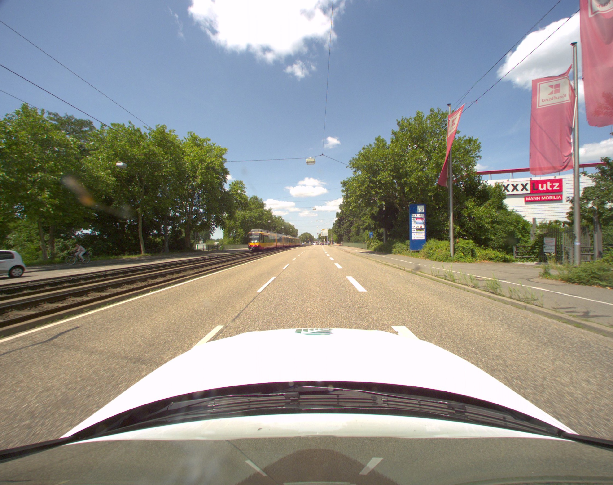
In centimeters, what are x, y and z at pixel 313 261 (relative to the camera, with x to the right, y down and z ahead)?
(20, 154, 1771)

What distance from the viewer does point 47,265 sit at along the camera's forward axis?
528 inches

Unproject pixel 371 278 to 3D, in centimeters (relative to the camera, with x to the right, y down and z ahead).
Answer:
(245, 150, 925)

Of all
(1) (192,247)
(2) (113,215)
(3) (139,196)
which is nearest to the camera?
(3) (139,196)

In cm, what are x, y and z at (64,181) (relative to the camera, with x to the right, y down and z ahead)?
(-1954, -466, 1822)

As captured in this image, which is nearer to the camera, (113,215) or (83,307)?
(83,307)

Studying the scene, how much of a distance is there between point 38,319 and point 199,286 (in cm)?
377

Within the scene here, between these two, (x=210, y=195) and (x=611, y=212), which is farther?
(x=210, y=195)

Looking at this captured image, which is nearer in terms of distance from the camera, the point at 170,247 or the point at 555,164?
the point at 555,164

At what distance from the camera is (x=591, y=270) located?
21.4 ft

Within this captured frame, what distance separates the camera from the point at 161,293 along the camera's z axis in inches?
267

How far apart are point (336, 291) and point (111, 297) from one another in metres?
6.69

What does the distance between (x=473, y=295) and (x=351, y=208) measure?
17.4 meters

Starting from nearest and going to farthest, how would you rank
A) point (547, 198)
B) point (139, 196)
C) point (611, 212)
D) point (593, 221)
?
point (611, 212) → point (593, 221) → point (139, 196) → point (547, 198)

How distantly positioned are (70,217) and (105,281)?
1443 centimetres

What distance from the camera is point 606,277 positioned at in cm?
617

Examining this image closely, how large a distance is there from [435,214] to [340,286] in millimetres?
19685

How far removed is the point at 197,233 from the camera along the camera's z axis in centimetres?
4348

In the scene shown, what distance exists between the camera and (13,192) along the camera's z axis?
15654 millimetres

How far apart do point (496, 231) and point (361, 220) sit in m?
42.3

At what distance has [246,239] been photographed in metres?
78.6

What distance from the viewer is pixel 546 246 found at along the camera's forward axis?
43.9 ft

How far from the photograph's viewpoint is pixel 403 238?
2592cm
